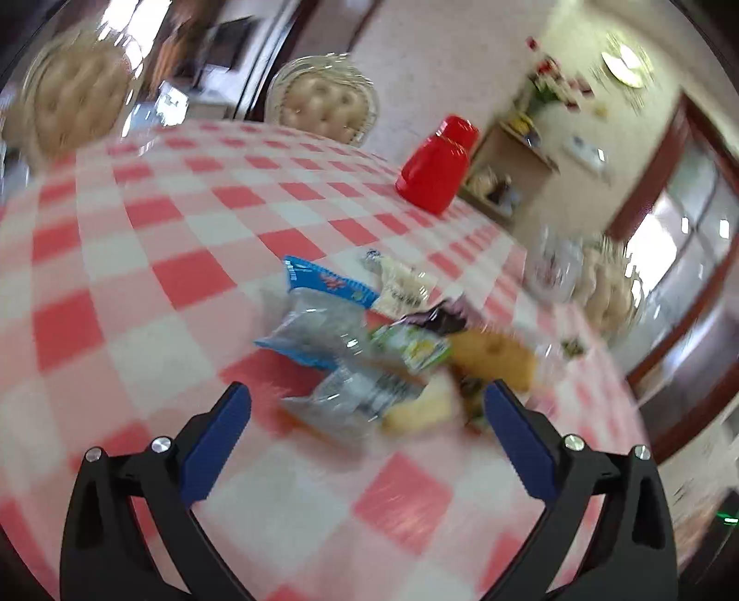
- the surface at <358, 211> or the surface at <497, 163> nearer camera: the surface at <358, 211>
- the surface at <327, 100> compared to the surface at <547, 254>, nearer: the surface at <547, 254>
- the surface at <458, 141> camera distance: 53.2 cm
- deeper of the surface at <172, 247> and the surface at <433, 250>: the surface at <433, 250>
